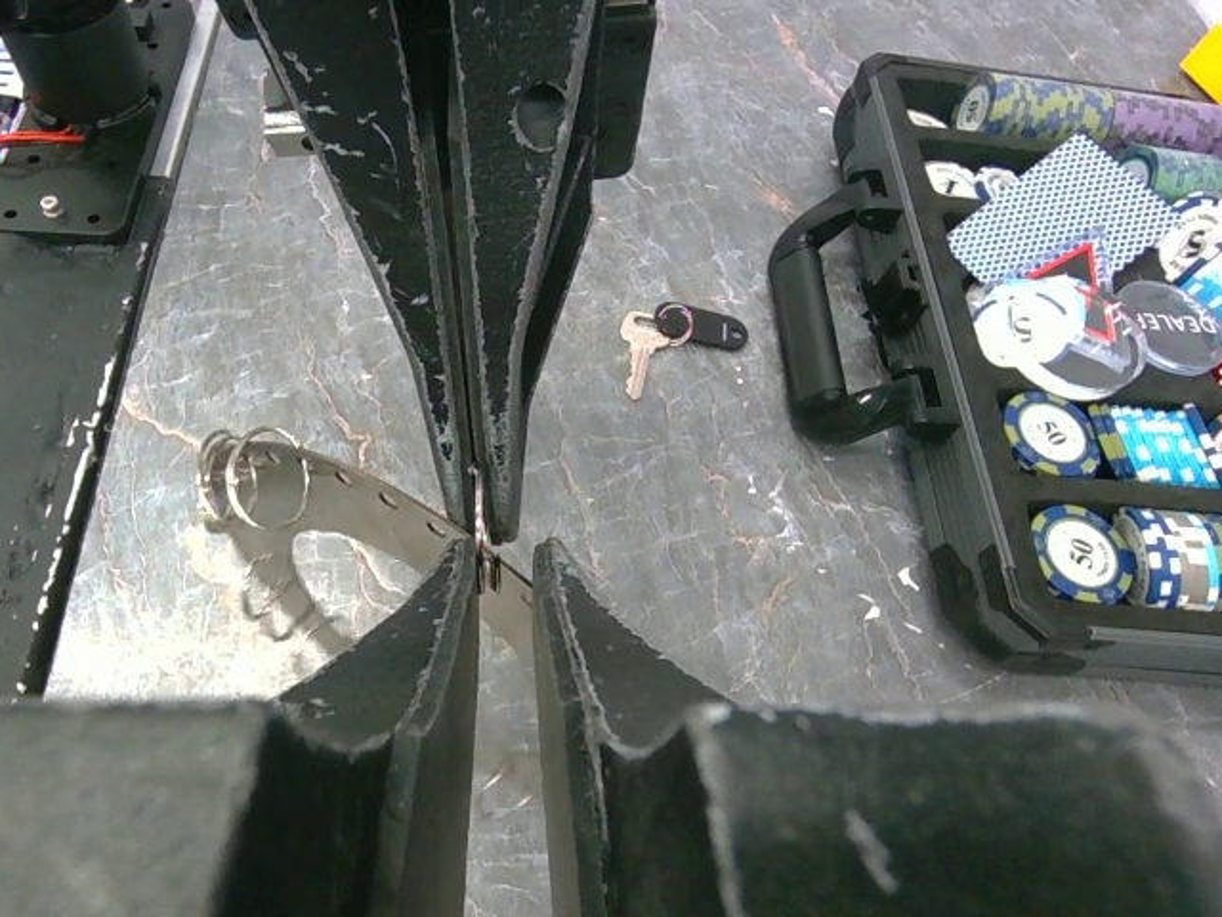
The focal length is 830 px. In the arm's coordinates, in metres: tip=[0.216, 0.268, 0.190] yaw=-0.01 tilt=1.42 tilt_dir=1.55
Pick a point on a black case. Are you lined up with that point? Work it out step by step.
Black case: pixel (1054, 635)
Spot straight below the gripper: (457, 753)
Gap right in the picture: about 0.208 m
Gap up in the picture: about 0.033 m
Picture right, in the arm's axes = (cos(yaw), sin(yaw)) = (cos(-0.01), sin(-0.01)) = (1.000, -0.010)
Picture up, in the arm's axes = (-sin(yaw), cos(yaw)) = (0.010, 1.000)
Move = gap right * picture right + gap up * picture up = 0.208 * (1.000, -0.010) + 0.033 * (0.010, 1.000) = (0.208, 0.031) m
Goal = tip + move = (0.216, 0.268) + (0.208, 0.031) = (0.424, 0.299) m
Distance to move = sqrt(0.208^2 + 0.031^2) = 0.210 m
Lined up (within 0.02 m)? 0.210 >= 0.02, so no
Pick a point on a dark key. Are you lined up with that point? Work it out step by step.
Dark key: pixel (716, 329)
Spot straight below the gripper: (457, 753)
Gap right in the picture: about 0.123 m
Gap up in the picture: about 0.206 m
Picture right, in the arm's axes = (cos(yaw), sin(yaw)) = (cos(-0.01), sin(-0.01)) = (1.000, -0.010)
Picture up, in the arm's axes = (-sin(yaw), cos(yaw)) = (0.010, 1.000)
Move = gap right * picture right + gap up * picture up = 0.123 * (1.000, -0.010) + 0.206 * (0.010, 1.000) = (0.125, 0.205) m
Goal = tip + move = (0.216, 0.268) + (0.125, 0.205) = (0.341, 0.473) m
Distance to move = sqrt(0.125^2 + 0.205^2) = 0.240 m
Lined up (within 0.02 m)? 0.240 >= 0.02, so no
